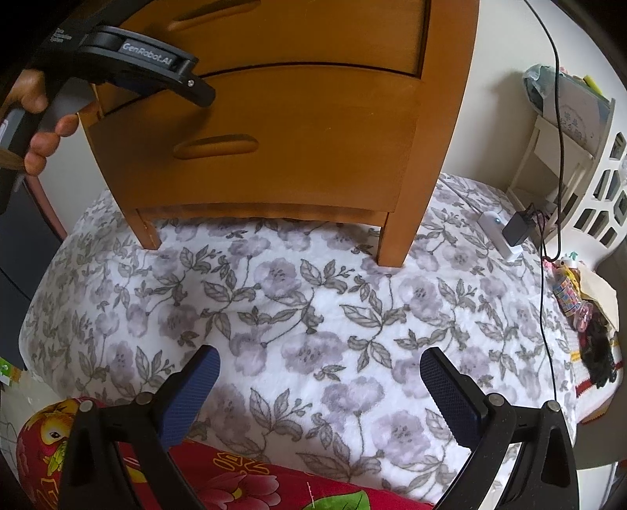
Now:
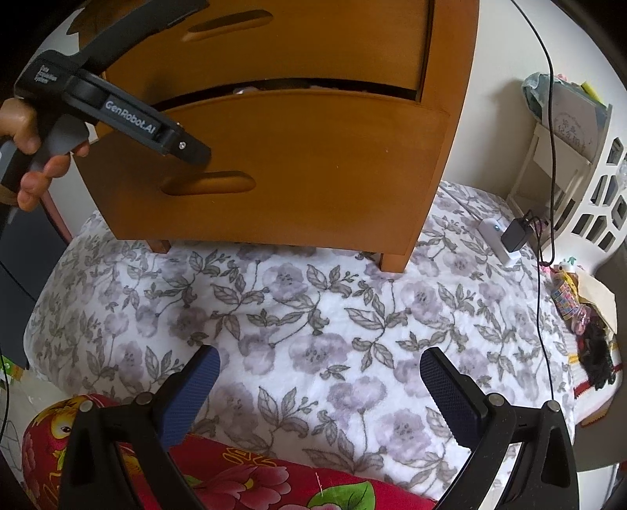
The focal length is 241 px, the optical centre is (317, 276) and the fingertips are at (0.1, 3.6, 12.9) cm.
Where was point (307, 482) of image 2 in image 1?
[298, 491]
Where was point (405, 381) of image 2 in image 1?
[403, 381]
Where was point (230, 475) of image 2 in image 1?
[219, 482]
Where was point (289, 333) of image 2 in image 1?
[282, 332]
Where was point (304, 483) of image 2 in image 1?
[295, 492]
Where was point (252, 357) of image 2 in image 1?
[244, 358]
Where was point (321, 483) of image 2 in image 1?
[313, 493]
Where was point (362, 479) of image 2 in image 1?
[356, 488]
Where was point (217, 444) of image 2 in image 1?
[209, 448]
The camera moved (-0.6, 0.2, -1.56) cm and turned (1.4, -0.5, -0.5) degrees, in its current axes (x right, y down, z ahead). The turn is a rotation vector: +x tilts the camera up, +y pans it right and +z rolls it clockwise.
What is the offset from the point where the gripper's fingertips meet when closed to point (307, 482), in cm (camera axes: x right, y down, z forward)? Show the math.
Match in image 1: (298, 491)
Lens distortion: too large to triangulate
Depth by eye ≈ 12.6 cm
Right of the camera ≈ -0.7 cm
Down from the camera ≈ 14.8 cm
Offset = (right, down, depth) - fingertips = (-0.7, 14.8, 12.6) - (0.1, 3.6, 12.9) = (-0.8, 11.2, -0.3) cm
Between the fingers? no
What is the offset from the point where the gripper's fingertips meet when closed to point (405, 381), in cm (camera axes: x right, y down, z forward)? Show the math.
Match in image 1: (403, 381)
Lens distortion: too large to triangulate
Depth by eye ≈ 27.0 cm
Right of the camera ≈ 11.1 cm
Down from the camera ≈ 13.3 cm
Offset = (right, down, depth) - fingertips = (11.1, 13.3, 27.0) - (0.1, 3.6, 12.9) = (11.0, 9.7, 14.1) cm
Between the fingers? no
